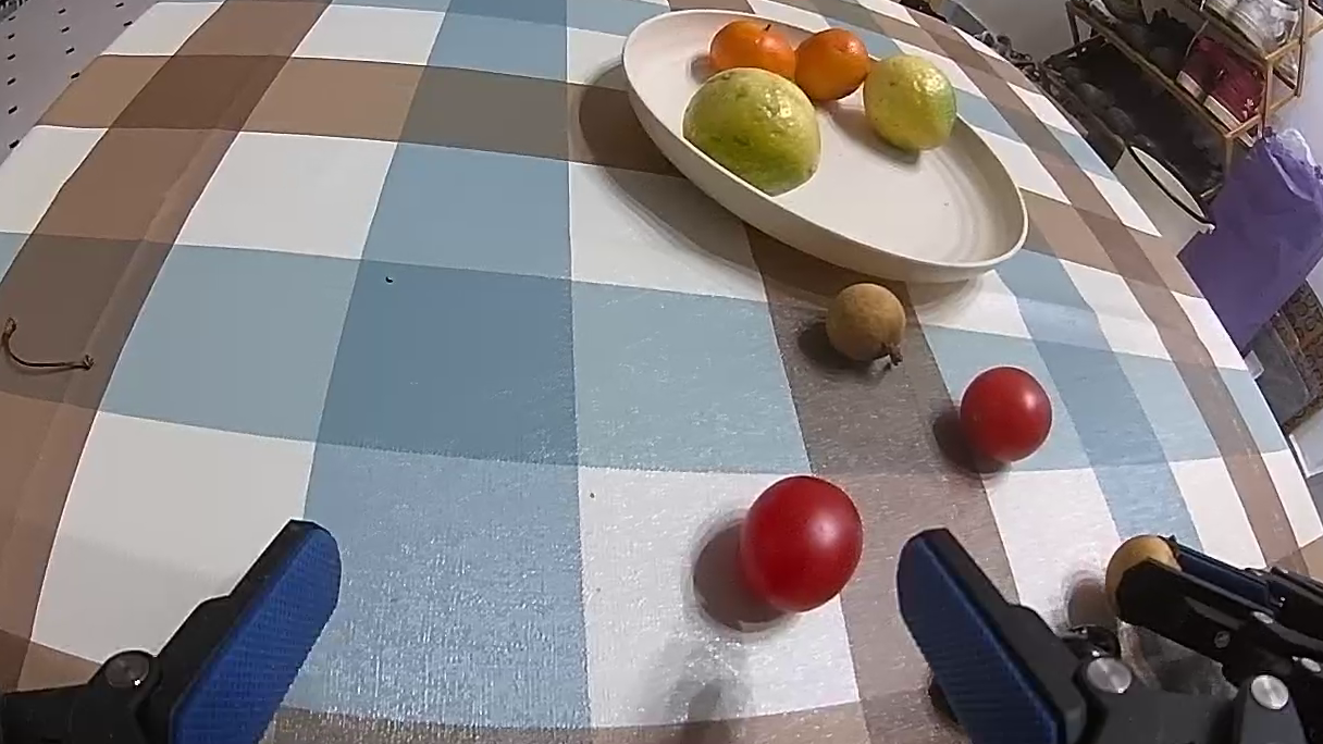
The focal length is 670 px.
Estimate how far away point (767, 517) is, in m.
0.139
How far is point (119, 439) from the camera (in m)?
0.133
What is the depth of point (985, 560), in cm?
16.9
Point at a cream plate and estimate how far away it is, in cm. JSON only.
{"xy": [940, 214], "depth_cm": 28.3}
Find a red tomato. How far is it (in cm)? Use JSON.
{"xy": [801, 538], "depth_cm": 13.4}
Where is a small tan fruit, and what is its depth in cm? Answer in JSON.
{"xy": [867, 323], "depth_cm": 19.4}
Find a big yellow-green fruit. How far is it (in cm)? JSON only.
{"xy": [753, 122], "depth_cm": 21.2}
